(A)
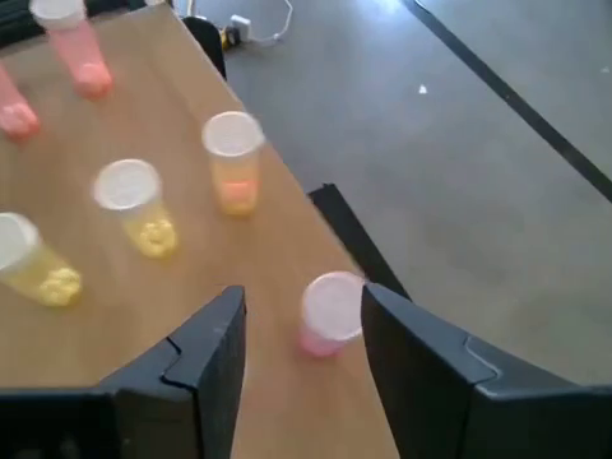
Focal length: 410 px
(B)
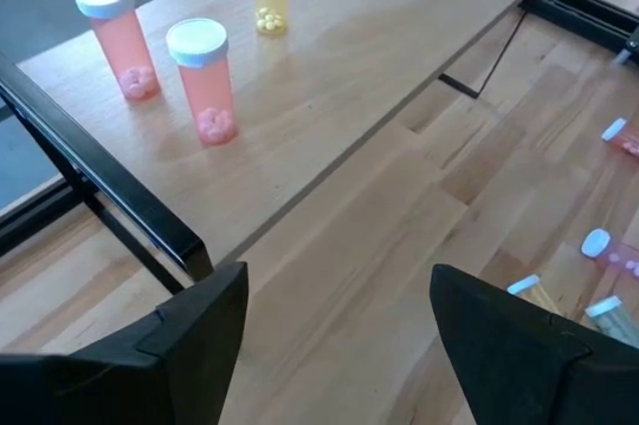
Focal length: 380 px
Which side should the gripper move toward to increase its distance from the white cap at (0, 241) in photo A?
Right
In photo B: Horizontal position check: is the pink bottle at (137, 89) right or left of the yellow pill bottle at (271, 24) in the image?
Left
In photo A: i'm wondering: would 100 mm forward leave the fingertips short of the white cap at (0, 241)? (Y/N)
N
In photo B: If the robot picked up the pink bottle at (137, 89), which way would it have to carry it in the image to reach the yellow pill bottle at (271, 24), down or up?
Up
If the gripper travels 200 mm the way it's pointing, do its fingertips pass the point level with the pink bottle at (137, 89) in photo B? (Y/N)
Y
